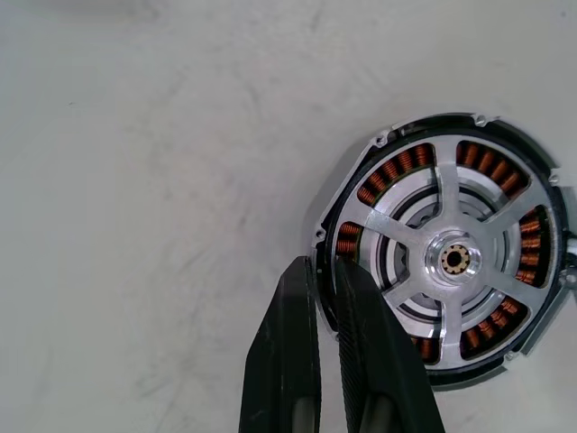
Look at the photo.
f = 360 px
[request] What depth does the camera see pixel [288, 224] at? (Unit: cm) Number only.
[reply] 14.0
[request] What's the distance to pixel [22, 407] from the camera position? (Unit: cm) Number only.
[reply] 11.3
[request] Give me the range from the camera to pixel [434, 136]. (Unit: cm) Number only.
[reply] 10.3
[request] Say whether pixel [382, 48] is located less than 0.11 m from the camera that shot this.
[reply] no
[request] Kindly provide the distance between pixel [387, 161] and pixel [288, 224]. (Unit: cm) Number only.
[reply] 4.9
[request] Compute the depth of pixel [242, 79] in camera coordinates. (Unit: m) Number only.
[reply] 0.151
